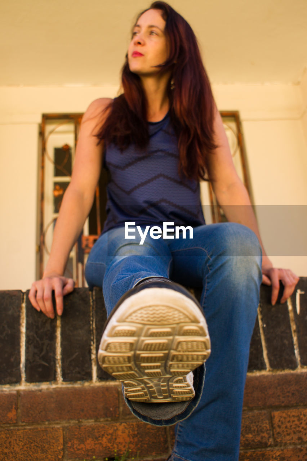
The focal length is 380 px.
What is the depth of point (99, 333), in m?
1.164
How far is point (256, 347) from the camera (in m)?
1.202
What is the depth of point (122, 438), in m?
1.113
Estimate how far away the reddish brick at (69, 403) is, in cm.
112.0
